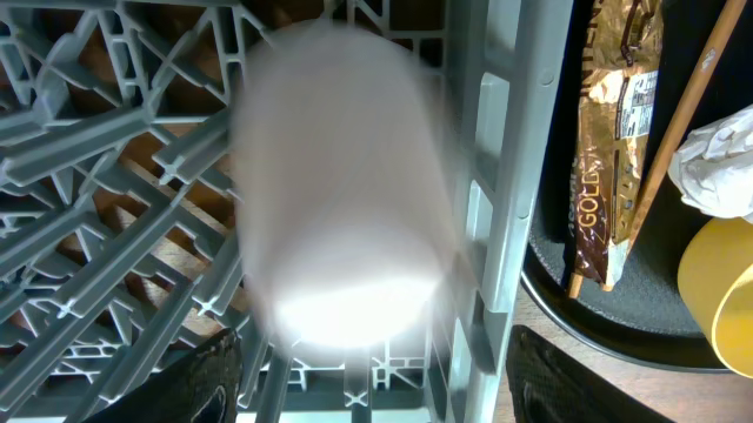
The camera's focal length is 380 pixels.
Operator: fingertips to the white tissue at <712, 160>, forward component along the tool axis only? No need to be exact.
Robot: approximately 0.10 m
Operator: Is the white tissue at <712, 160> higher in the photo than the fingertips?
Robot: yes
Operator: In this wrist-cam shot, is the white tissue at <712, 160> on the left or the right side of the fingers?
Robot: right
